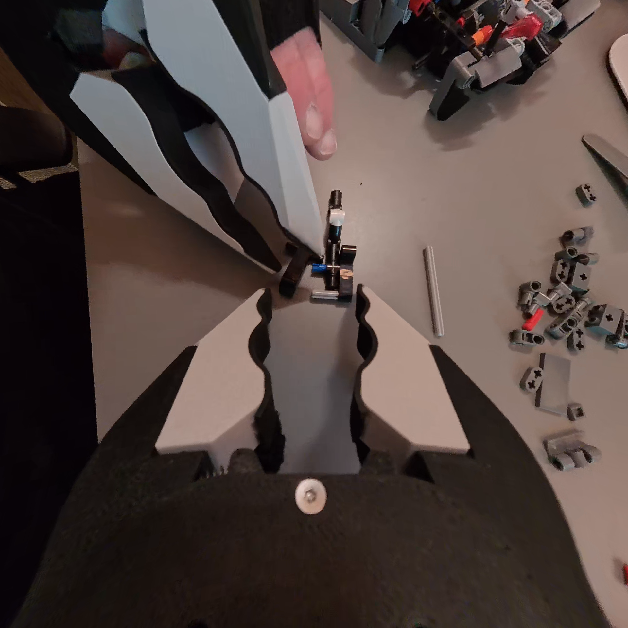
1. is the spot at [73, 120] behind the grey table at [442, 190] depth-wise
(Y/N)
N
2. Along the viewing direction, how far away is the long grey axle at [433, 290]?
about 15.8 centimetres
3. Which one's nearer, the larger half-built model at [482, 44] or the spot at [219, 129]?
the spot at [219, 129]
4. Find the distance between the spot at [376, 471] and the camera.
about 5.6 centimetres
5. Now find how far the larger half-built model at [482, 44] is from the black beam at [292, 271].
about 19.4 centimetres
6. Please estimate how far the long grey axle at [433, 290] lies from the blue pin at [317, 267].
about 7.1 centimetres
